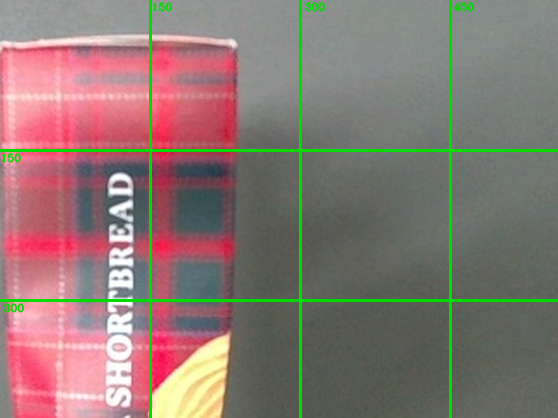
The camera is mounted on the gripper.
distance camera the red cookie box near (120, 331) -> Approx. 4.3 inches
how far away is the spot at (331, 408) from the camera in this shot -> Approx. 13.0 inches
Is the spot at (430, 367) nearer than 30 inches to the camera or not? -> Yes
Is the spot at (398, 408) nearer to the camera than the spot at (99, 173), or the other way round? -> The spot at (99, 173)
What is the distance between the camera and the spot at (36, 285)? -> Approx. 4.2 inches
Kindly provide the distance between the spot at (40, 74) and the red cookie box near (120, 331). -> Approx. 1.7 inches
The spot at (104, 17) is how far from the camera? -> Approx. 11.7 inches
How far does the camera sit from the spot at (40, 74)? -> Approx. 4.0 inches
